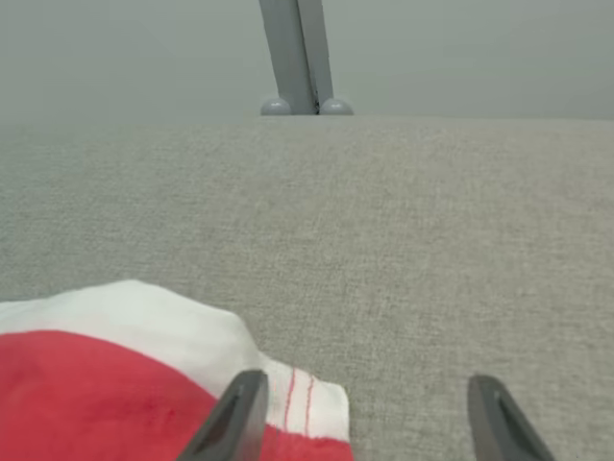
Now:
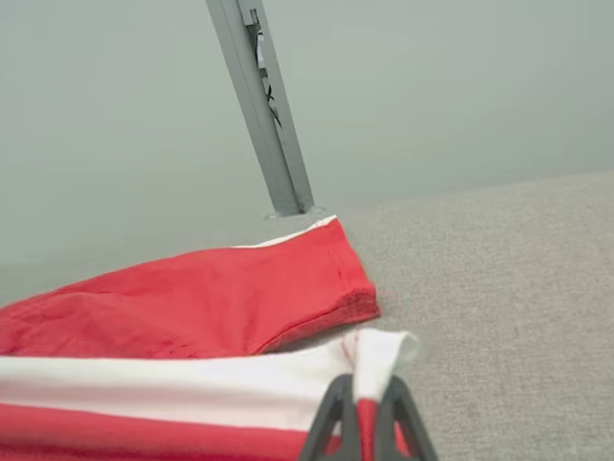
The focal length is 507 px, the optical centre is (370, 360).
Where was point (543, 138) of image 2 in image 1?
out of view
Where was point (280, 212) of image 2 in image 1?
[287, 100]
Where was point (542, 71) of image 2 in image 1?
out of view
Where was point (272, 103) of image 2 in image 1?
out of view
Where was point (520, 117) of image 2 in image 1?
out of view
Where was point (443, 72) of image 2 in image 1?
out of view
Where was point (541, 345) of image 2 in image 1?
out of view
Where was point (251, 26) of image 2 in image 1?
out of view
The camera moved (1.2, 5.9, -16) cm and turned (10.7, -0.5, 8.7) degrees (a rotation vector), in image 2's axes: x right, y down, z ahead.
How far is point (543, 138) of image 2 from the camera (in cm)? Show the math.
In image 1: out of view, so can't triangulate
Estimated depth ≈ 65.9 cm
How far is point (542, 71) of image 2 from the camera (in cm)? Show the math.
In image 1: out of view, so can't triangulate
Estimated depth ≈ 60.7 cm
